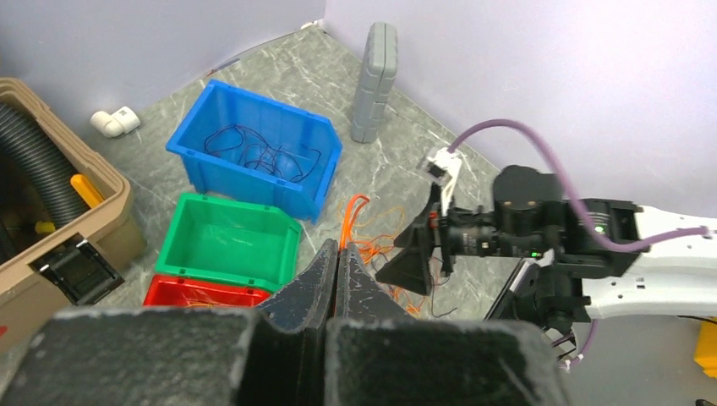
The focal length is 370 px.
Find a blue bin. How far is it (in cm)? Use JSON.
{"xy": [257, 148], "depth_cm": 67.2}
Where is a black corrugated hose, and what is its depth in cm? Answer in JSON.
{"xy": [28, 147], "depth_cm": 43.0}
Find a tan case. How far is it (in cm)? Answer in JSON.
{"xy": [30, 298], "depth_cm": 40.6}
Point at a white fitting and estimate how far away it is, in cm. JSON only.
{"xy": [117, 123], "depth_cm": 60.7}
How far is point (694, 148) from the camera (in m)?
0.576
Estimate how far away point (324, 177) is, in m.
0.620
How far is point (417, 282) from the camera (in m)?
0.455
